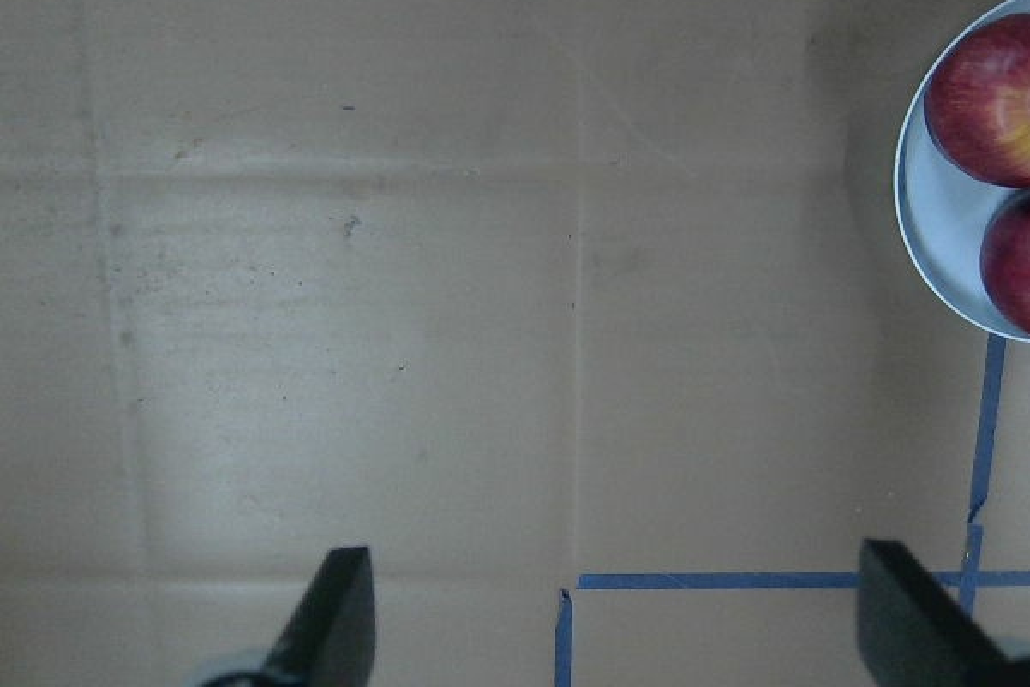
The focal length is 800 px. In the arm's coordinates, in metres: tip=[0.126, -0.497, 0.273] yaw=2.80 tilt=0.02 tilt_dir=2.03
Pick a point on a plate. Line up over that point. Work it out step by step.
Plate: at (946, 208)
Going straight down, the gripper lands at: (570, 325)
Error right in the picture ≈ 0.196 m
Error up in the picture ≈ 0.059 m
Picture right, in the arm's axes = (cos(yaw), sin(yaw)) = (cos(2.80), sin(2.80)) = (-0.942, 0.335)
Picture up, in the arm's axes = (-sin(yaw), cos(yaw)) = (-0.335, -0.942)
Move = error right × picture right + error up × picture up = 0.196 × (-0.942, 0.335) + 0.059 × (-0.335, -0.942) = (-0.204, 0.010) m
New position = tip + move = (0.126, -0.497) + (-0.204, 0.010) = (-0.078, -0.487) m
Distance to move = √((-0.204)² + 0.010²) = 0.204 m
Lined up to begin with (within 0.02 m)? 0.204 ≥ 0.02, so no
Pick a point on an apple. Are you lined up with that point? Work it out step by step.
Apple: at (1012, 96)
Going straight down, the gripper lands at: (570, 325)
Error right in the picture ≈ 0.190 m
Error up in the picture ≈ 0.109 m
Picture right, in the arm's axes = (cos(yaw), sin(yaw)) = (cos(2.80), sin(2.80)) = (-0.942, 0.335)
Picture up, in the arm's axes = (-sin(yaw), cos(yaw)) = (-0.335, -0.942)
Move = error right × picture right + error up × picture up = 0.190 × (-0.942, 0.335) + 0.109 × (-0.335, -0.942) = (-0.215, -0.039) m
New position = tip + move = (0.126, -0.497) + (-0.215, -0.039) = (-0.089, -0.536) m
Distance to move = √((-0.215)² + (-0.039)²) = 0.219 m
Lined up (within 0.02 m)? 0.219 ≥ 0.02, so no
